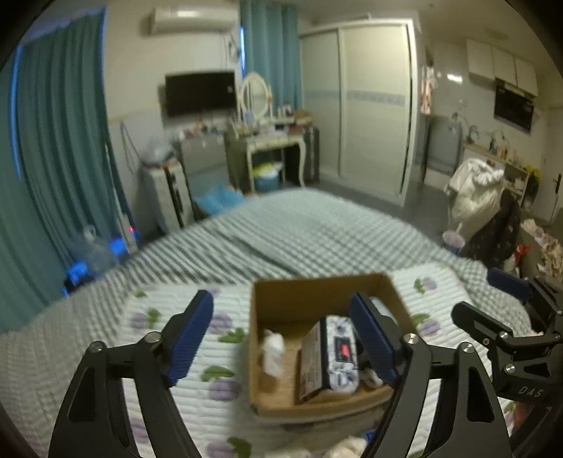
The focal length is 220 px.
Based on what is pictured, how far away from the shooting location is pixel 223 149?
1.754 m

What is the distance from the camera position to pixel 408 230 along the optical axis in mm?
550

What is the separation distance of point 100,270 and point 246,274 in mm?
1388

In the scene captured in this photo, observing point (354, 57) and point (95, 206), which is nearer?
point (95, 206)

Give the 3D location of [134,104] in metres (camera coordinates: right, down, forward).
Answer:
(-1.238, -1.130, 1.292)

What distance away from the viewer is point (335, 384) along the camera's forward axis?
191mm

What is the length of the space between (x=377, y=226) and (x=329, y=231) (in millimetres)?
143

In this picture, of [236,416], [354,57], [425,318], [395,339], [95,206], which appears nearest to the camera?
[395,339]

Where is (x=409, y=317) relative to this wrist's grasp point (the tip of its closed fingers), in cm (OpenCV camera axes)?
(18.1, 7.7, 11.6)

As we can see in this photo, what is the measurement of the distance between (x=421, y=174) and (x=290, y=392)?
10.785 feet

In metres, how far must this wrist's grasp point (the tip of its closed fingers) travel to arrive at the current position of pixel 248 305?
0.276

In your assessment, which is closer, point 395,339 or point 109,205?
point 395,339

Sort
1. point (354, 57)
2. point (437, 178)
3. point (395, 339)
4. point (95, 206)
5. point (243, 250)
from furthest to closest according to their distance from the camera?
point (437, 178) → point (354, 57) → point (95, 206) → point (243, 250) → point (395, 339)

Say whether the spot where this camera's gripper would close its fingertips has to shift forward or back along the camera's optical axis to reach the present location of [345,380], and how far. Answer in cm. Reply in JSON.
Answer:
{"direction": "forward", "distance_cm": 6.6}

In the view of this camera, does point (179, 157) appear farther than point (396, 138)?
No

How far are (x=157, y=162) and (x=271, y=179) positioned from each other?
1132 millimetres

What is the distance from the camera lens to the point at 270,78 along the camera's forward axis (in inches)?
78.36

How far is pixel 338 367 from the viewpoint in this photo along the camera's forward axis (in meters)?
0.210

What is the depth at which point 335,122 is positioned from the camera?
223.5cm

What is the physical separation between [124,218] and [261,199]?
1546 millimetres

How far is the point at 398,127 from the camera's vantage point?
1.715m

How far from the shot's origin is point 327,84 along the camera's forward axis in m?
2.050

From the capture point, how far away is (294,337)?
331 millimetres

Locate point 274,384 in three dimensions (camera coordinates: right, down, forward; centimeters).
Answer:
(-0.7, 21.3, 26.3)

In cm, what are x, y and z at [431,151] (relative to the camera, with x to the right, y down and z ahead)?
(220.3, -122.7, 238.0)

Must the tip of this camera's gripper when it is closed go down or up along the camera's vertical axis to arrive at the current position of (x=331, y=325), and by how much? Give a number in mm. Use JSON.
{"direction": "down", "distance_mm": 81}

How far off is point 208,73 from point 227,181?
3.659 feet
